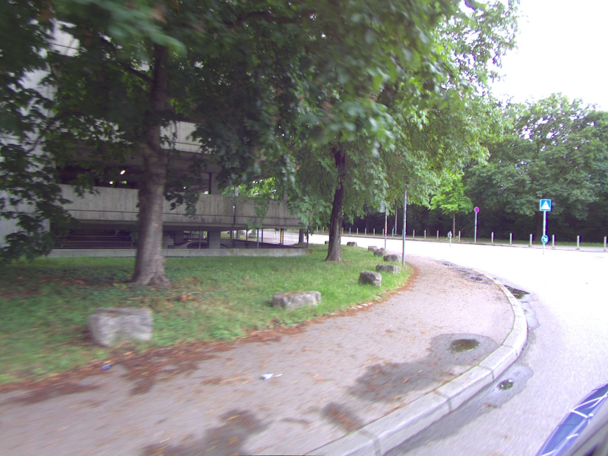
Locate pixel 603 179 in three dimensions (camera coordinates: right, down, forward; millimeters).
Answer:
(23219, -3627, 30890)

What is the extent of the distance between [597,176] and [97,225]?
3499cm

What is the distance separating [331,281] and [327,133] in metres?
5.49

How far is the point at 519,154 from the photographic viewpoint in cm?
3347

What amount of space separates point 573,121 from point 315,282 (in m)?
33.8

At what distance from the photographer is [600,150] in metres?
30.4

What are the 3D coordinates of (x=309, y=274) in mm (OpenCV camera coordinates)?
(113, 1090, 9256)

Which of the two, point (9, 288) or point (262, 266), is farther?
point (262, 266)

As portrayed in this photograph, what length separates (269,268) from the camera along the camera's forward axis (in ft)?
32.4

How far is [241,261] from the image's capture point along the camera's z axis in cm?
1149

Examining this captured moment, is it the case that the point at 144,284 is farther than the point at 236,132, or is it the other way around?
the point at 144,284

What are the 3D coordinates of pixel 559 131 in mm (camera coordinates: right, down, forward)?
(21437, -7833, 33214)

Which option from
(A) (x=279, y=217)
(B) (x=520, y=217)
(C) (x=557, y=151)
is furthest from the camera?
(B) (x=520, y=217)

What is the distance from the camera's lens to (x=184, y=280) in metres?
7.20

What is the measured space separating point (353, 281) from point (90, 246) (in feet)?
34.1

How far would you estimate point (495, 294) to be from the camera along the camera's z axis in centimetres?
849

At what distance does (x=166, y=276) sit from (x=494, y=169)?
104 feet

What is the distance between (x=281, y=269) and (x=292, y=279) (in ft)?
6.38

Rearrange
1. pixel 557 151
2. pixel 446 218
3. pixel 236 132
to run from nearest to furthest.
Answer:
pixel 236 132 → pixel 557 151 → pixel 446 218

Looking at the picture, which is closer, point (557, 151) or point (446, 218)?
point (557, 151)

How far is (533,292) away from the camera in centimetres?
954

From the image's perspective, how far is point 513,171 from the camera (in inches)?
1272

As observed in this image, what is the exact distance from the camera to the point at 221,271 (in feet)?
29.4
